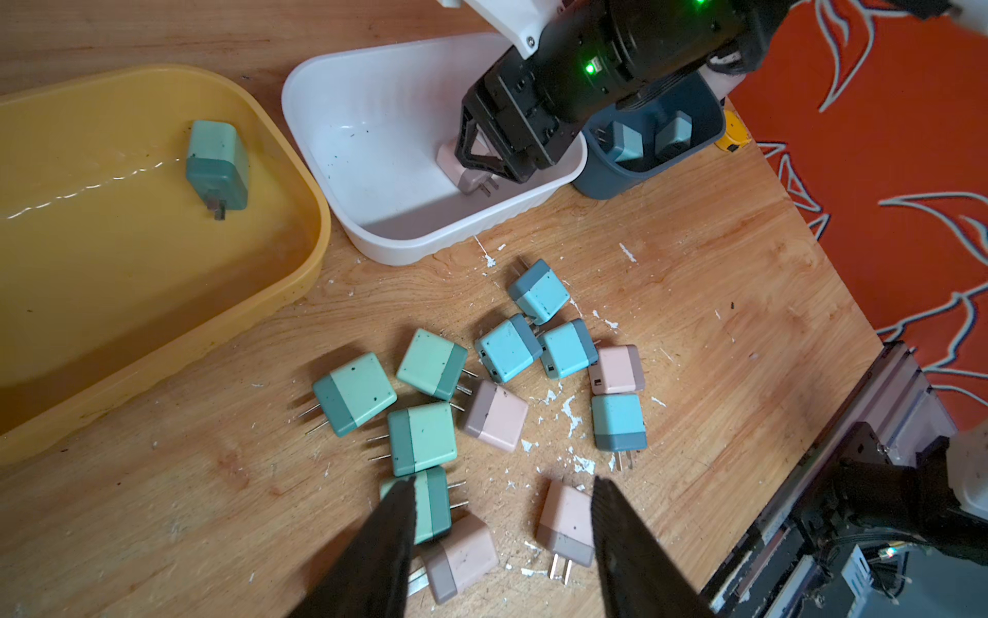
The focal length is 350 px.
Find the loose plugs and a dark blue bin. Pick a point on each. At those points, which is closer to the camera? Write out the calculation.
Loose plugs: pixel (508, 348), depth ≈ 29.4 cm
Dark blue bin: pixel (615, 182), depth ≈ 36.5 cm
Depths: 29.4 < 36.5
Closer: loose plugs
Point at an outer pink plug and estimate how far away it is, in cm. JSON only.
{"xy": [566, 516], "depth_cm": 26.9}
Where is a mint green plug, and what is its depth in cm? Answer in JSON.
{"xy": [435, 502], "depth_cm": 24.2}
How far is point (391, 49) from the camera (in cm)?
29.4
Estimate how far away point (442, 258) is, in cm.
32.5
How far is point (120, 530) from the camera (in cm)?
20.4
